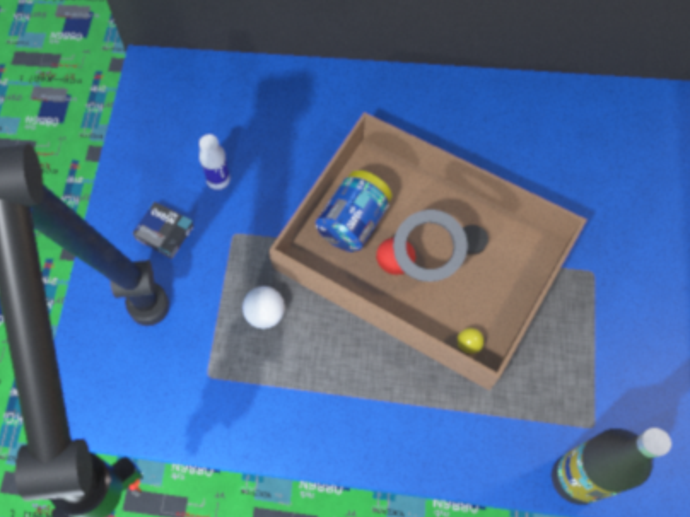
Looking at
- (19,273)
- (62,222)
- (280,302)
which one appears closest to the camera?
(19,273)

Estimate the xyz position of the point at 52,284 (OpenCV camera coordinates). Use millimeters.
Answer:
(-876, 76, 2263)

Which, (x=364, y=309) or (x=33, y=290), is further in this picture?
(x=364, y=309)

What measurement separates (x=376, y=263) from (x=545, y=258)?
275 millimetres

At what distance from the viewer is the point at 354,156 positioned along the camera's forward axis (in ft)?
4.607

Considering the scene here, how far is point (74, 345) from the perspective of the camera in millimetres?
1256

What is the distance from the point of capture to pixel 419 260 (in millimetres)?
1327

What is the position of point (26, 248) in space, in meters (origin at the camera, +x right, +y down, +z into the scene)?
(-0.278, -0.009, 0.657)

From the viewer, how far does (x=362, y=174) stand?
4.249 ft

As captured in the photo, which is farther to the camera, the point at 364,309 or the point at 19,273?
the point at 364,309

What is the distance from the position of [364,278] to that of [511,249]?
248 millimetres

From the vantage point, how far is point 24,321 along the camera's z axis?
66.4cm

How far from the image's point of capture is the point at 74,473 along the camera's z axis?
0.693 m

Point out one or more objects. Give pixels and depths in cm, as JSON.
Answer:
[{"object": "bottle", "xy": [608, 464], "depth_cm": 99.7}, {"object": "ball", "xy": [263, 307], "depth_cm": 122.2}, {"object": "box", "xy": [163, 229], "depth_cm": 131.5}]

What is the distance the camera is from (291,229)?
4.215 feet

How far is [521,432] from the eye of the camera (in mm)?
1220

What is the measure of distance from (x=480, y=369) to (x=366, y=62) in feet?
2.078

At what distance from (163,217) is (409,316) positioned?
0.448m
